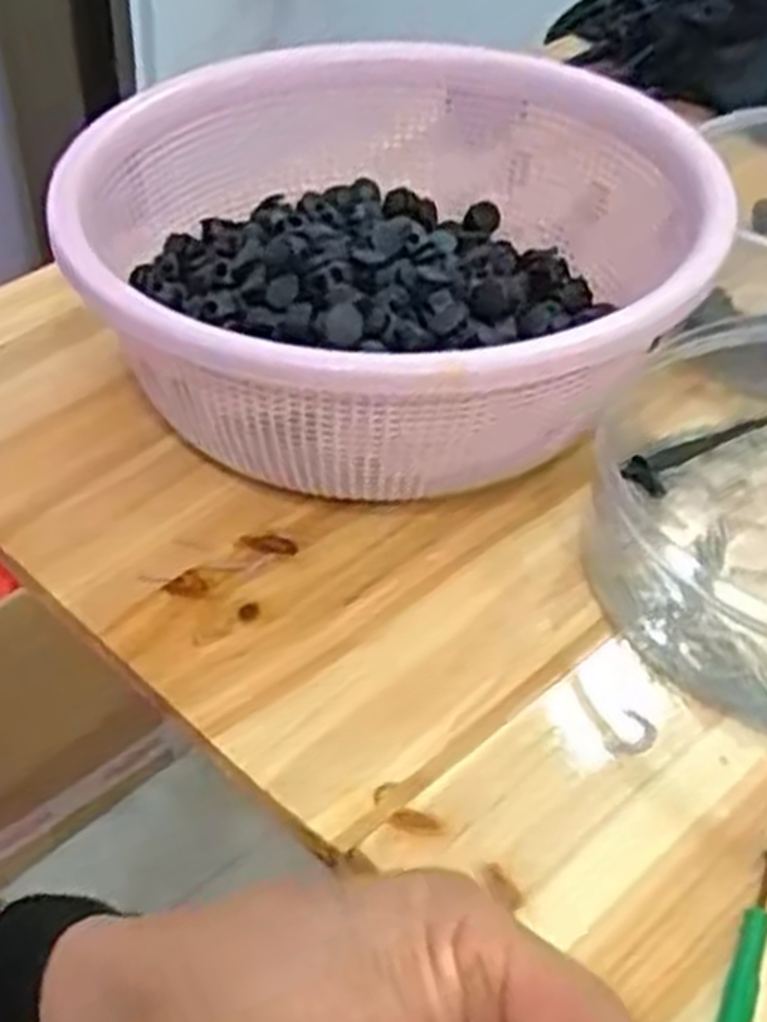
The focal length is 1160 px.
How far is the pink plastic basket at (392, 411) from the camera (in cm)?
52.0
